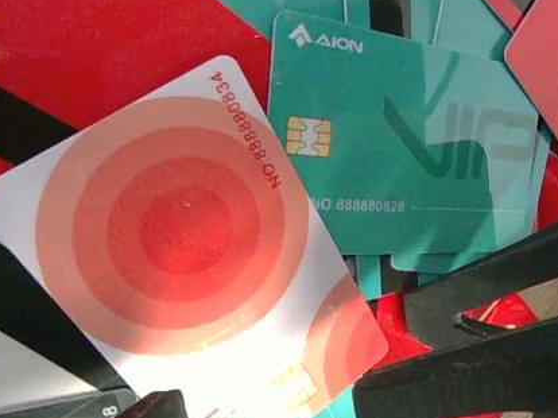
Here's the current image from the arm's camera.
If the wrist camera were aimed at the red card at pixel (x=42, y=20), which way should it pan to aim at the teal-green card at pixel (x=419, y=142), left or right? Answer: right
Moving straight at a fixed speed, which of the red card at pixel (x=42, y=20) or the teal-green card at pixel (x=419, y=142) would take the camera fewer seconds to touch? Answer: the red card
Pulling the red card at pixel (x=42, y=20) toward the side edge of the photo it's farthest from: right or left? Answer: right
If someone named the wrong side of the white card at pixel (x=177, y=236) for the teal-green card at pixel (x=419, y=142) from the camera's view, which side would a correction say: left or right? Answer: right
